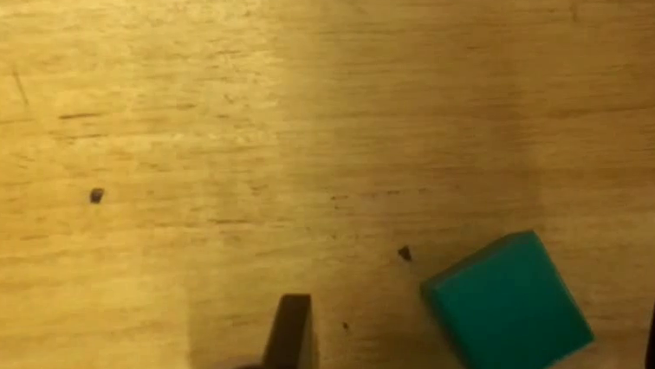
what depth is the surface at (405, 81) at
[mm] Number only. 193
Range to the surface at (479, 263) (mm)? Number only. 164
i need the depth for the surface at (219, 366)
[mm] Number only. 186
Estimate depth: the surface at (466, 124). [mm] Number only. 192
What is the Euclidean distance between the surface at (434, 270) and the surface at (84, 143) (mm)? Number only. 110
